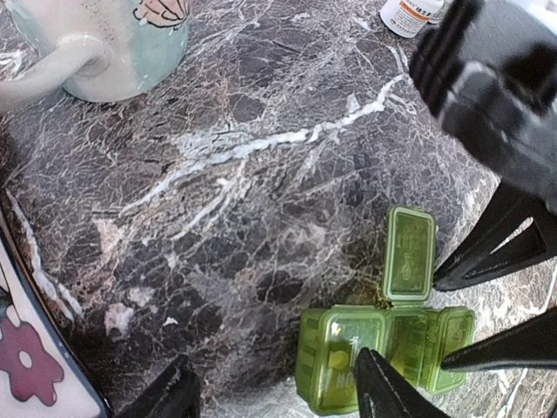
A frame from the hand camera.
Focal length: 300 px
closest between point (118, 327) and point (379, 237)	Point (118, 327)
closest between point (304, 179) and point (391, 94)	Point (304, 179)
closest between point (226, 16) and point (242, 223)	Point (242, 223)
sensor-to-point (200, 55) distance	13.9 cm
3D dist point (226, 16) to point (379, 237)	14.9 cm
